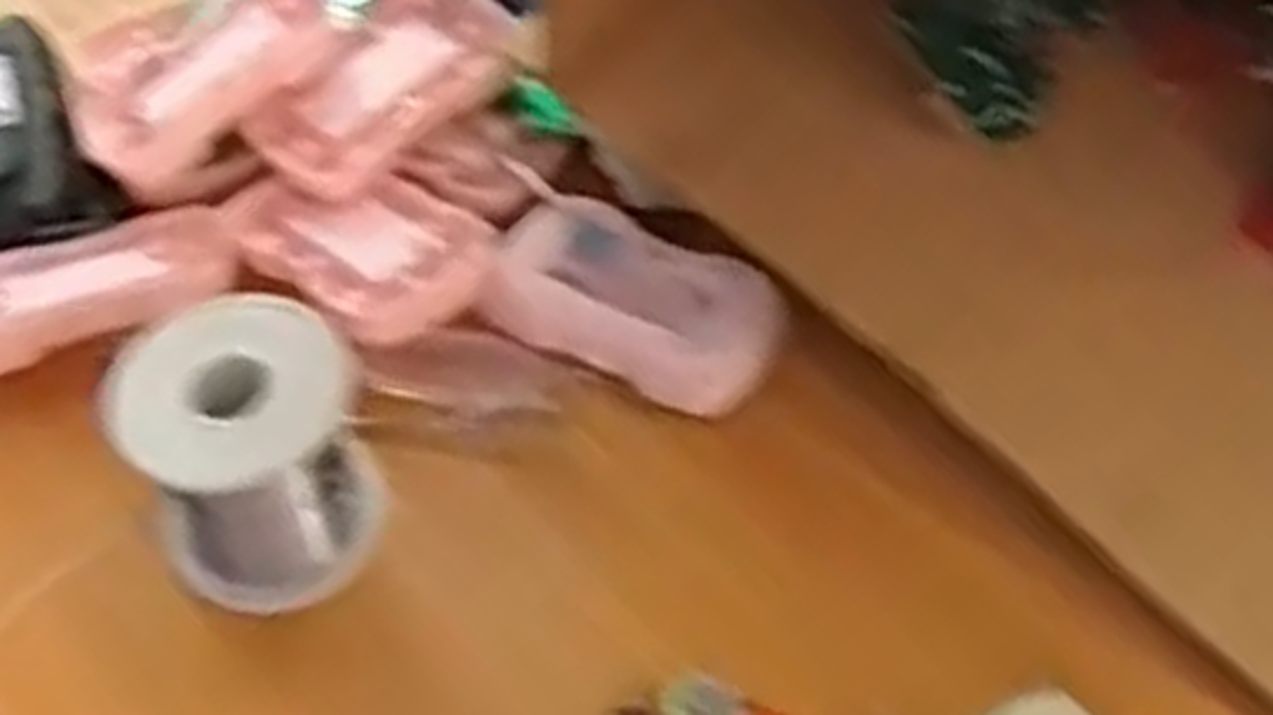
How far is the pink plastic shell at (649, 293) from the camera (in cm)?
55.5
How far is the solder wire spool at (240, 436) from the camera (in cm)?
50.0
